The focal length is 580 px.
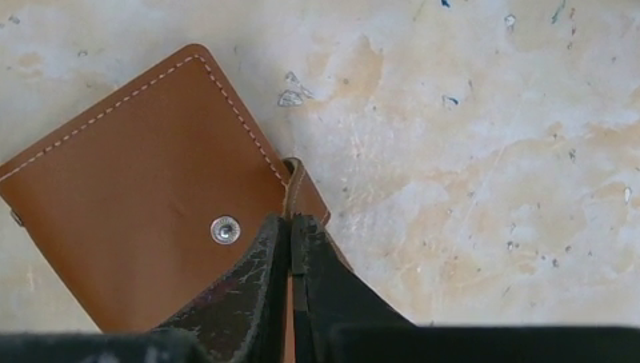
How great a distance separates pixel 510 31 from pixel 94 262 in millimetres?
160

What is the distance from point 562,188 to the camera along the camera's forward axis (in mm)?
223

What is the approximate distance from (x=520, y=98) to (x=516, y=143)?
0.017m

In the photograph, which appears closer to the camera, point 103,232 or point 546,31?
point 103,232

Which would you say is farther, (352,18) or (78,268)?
(352,18)

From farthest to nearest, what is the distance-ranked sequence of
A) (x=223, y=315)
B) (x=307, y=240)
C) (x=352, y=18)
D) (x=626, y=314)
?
(x=626, y=314) > (x=352, y=18) > (x=307, y=240) > (x=223, y=315)

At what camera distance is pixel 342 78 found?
0.647ft

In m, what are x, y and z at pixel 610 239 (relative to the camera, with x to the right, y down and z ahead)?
(0.115, 0.023, 0.232)

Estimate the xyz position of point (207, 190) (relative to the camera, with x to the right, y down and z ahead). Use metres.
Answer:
(-0.033, 0.002, 0.166)

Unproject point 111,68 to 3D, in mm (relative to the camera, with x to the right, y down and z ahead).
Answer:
(-67, -36, 182)

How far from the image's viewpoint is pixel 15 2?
0.172m

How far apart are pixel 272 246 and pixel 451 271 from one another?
12.1 cm

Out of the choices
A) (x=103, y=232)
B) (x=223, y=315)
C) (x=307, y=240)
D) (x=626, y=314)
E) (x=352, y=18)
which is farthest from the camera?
(x=626, y=314)

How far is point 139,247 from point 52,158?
1.42 inches

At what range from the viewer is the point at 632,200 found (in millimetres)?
230

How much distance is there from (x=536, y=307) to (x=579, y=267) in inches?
0.92

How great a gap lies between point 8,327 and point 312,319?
15.2cm

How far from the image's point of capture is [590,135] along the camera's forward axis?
0.221m

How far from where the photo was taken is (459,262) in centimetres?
22.0

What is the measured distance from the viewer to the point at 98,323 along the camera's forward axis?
0.597 feet

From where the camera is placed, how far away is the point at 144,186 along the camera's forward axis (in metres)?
0.167

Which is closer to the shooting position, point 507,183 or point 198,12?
point 198,12

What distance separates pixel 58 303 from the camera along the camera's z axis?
0.193 meters
